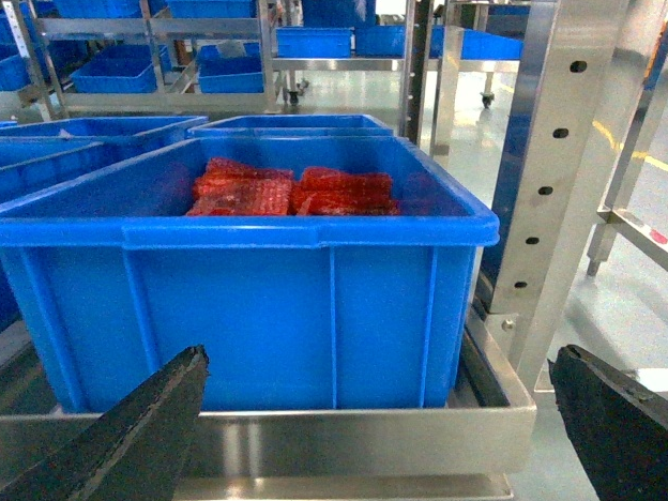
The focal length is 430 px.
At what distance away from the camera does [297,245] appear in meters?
0.268

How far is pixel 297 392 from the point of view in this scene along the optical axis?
33.0cm

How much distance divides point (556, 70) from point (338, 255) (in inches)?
8.55

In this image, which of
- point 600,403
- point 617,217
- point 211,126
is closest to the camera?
point 600,403

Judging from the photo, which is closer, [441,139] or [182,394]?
[182,394]

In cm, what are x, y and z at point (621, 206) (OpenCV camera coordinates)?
(72.0, -11.1, 106.9)

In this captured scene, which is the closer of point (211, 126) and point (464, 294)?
point (464, 294)

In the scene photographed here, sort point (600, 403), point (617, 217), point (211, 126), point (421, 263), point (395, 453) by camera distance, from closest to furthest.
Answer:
point (600, 403) → point (421, 263) → point (395, 453) → point (211, 126) → point (617, 217)

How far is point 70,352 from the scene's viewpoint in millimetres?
318

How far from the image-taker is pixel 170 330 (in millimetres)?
307

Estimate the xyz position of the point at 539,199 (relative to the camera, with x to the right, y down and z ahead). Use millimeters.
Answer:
(180, -45, 376)

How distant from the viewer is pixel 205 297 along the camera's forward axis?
0.967 feet

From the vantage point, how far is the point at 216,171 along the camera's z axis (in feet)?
2.211

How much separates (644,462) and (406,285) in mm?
218

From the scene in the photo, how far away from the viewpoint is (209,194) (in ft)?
2.088

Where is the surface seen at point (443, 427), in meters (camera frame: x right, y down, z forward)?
(0.084, 0.136, 0.325)

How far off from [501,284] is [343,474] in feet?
0.744

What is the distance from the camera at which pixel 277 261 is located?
0.926 ft

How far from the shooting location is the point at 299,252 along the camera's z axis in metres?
0.279

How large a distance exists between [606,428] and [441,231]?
19.4cm

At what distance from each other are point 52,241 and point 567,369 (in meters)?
0.292

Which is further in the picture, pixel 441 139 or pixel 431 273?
pixel 441 139

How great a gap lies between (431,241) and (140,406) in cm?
22.0
